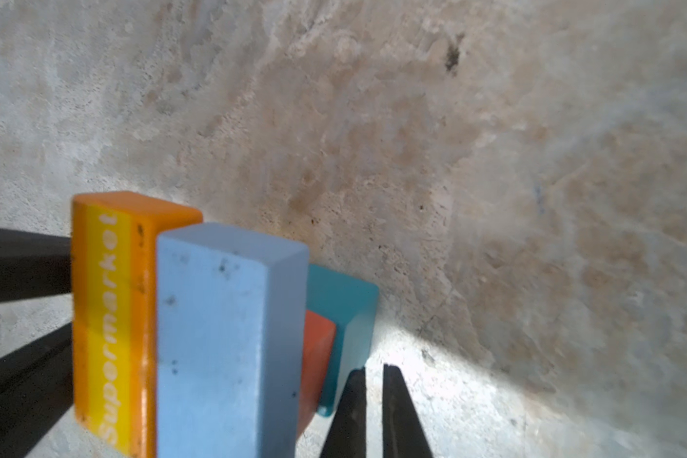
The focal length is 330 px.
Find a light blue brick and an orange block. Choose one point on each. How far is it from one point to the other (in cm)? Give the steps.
Light blue brick: at (229, 273), depth ≈ 6.6 cm
Orange block: at (118, 222), depth ≈ 7.6 cm
Gap across the image ≈ 3.2 cm
Depth gap = 7.6 - 6.6 = 1.0 cm
Total distance = sqrt(gap across the image^2 + depth gap^2) = sqrt(3.2^2 + 1.0^2) = 3.4 cm
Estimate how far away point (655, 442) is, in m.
0.09
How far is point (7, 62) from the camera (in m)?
0.19
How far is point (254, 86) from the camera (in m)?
0.13
